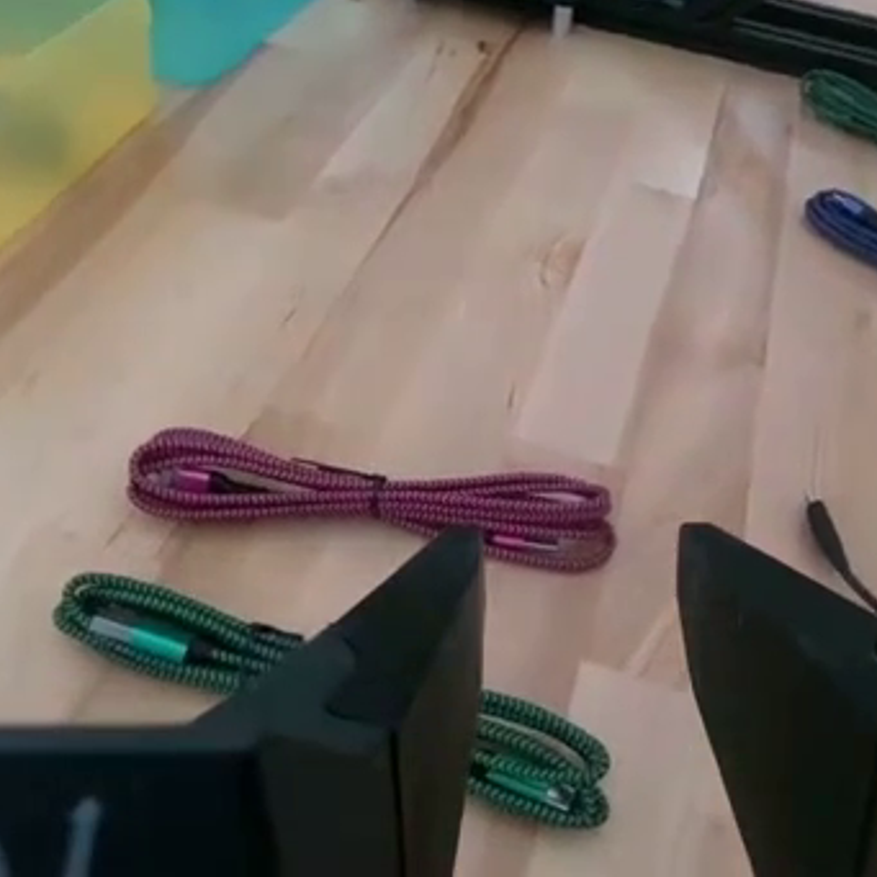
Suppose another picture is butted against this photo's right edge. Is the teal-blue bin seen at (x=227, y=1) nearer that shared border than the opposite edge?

no

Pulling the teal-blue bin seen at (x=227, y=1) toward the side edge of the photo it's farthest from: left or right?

right

